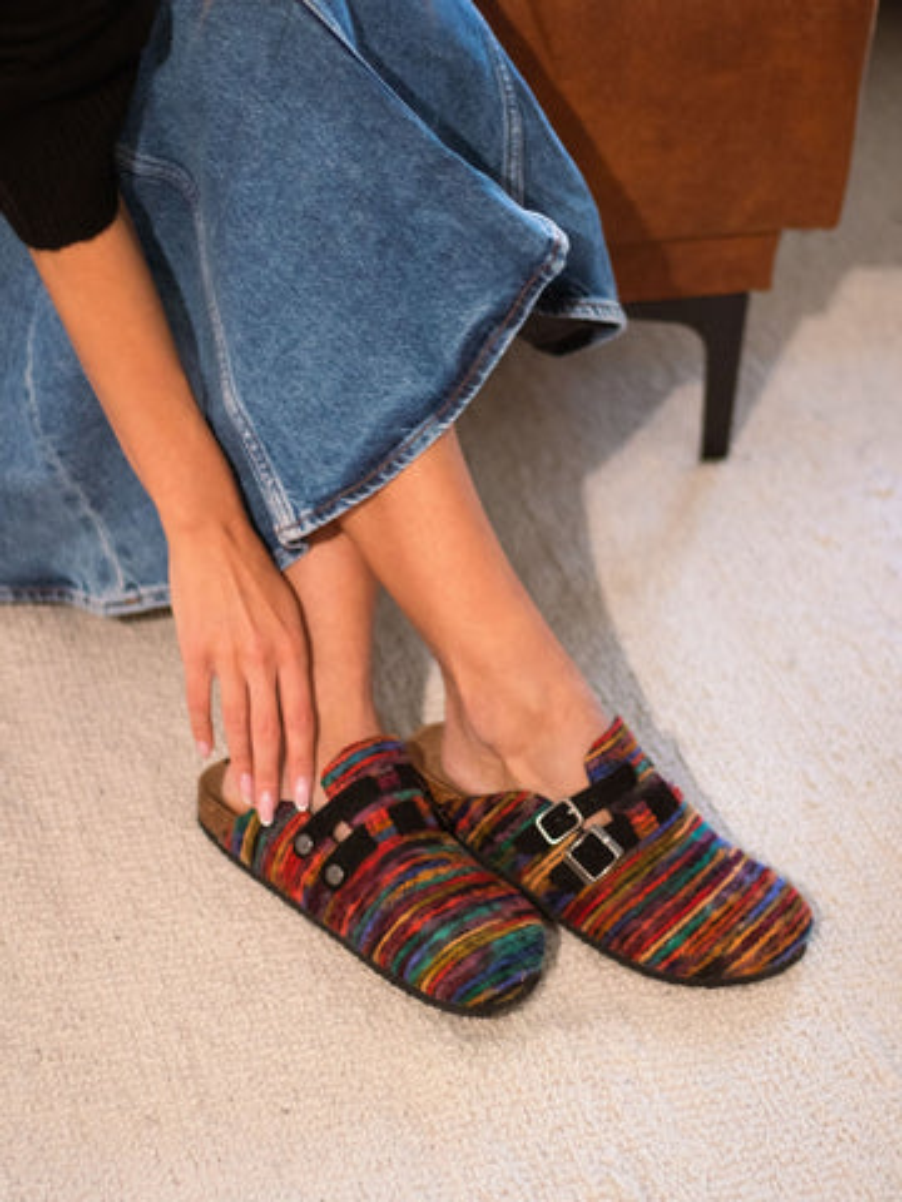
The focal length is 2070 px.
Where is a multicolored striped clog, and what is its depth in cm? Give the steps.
Pixel: (630, 870)
Endpoints: (409, 744), (800, 955)
Size in pixels = √((800 − 409)² + (955 − 744)²) = 444 px
Real size ≈ 24.0 cm
Distance = focal length × real size ÷ size in pixels = 2070 × 24.0 ÷ 444 = 111.9 cm
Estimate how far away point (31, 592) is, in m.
1.356
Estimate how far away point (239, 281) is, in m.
1.055
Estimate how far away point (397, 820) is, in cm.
112.9
